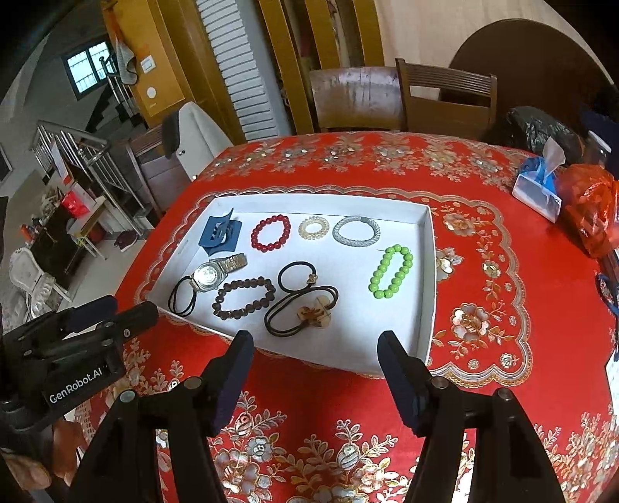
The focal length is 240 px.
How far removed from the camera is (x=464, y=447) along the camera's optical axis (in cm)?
14.1

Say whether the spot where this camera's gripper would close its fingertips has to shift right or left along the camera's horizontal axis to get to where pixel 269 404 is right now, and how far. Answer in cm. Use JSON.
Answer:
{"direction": "left", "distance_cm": 4.3}

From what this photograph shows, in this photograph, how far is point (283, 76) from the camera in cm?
74.1

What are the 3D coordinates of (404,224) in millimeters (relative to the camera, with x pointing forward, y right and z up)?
(299, 124, 68)

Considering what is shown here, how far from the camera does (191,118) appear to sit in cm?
65.5

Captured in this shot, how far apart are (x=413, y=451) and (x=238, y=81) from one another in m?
1.269

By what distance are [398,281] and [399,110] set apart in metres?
0.816

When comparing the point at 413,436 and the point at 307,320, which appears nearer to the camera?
the point at 413,436

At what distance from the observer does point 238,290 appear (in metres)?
0.286

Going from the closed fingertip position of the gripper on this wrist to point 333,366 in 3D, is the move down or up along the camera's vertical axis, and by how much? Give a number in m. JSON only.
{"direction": "down", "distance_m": 0.050}

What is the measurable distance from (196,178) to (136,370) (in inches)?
18.68

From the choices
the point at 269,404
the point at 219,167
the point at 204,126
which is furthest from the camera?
the point at 204,126

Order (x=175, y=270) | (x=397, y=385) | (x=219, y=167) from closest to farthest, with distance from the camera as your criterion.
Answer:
1. (x=397, y=385)
2. (x=175, y=270)
3. (x=219, y=167)

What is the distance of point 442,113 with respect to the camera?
2.017 feet

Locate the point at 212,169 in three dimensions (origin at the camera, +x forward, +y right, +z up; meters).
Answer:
(0.533, -0.257, 0.270)

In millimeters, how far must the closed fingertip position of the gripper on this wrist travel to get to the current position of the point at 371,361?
107

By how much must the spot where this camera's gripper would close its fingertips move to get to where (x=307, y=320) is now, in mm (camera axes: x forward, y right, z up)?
(115, -6, -11)

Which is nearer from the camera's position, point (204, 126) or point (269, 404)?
point (269, 404)

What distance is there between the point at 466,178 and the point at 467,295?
0.825 ft

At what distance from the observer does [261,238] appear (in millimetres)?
331

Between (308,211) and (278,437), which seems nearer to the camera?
(278,437)

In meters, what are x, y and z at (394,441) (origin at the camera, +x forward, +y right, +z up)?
(0.163, 0.072, -0.146)

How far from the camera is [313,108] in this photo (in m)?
0.876

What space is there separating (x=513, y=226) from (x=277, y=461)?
42.9 centimetres

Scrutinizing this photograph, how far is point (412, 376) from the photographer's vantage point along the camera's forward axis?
0.268 ft

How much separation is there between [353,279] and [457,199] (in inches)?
8.81

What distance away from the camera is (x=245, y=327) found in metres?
0.256
